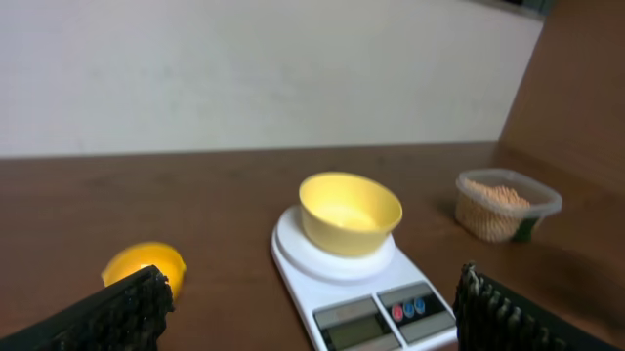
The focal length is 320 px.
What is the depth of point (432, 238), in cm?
46.9
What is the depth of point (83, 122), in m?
0.502
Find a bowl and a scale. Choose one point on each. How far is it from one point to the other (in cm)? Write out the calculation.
Bowl: at (350, 208), depth ≈ 40.8 cm
Scale: at (372, 306), depth ≈ 30.9 cm
Difference across the image ≈ 8.7 cm
Depth difference = 40.8 - 30.9 = 9.9 cm
Straight-line distance = √(difference across the image² + depth difference²) = √(8.7² + 9.9²) = 13.2 cm
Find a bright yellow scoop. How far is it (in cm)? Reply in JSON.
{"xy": [146, 253], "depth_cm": 30.7}
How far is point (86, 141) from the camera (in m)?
0.516
